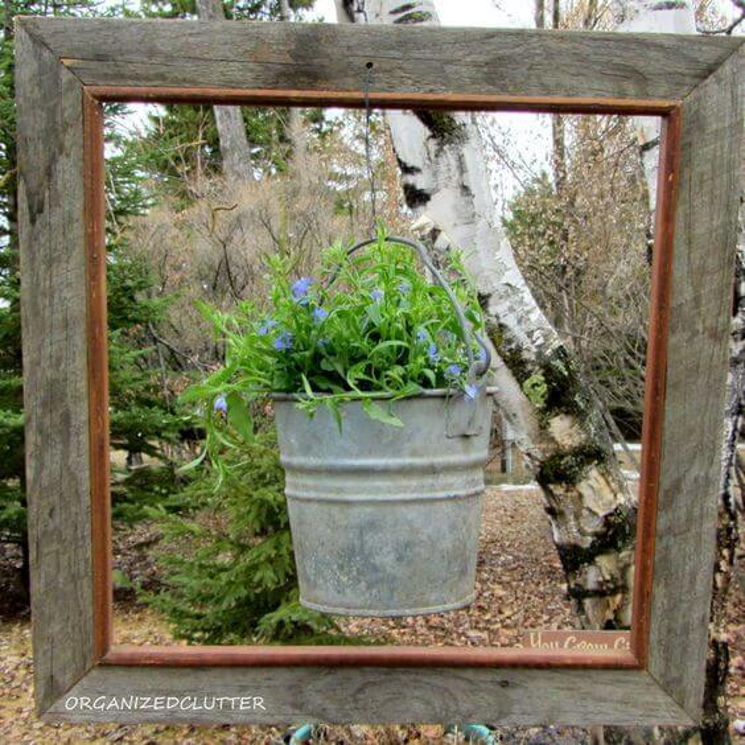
How long would a straight line from the weathered wooden frame near [402, 81] to the copper-toned inner frame trim near [374, 651] be?
Answer: 2.2 feet.
Quick one: depth of the copper-toned inner frame trim near [374, 651]?
Answer: 4.9 feet.
I'd like the distance from the camera to the galvanized metal bucket near [389, 494].
Answer: 4.6 feet.
What's the camera depth reading for the spot at pixel [248, 31]?
Answer: 4.7 feet.
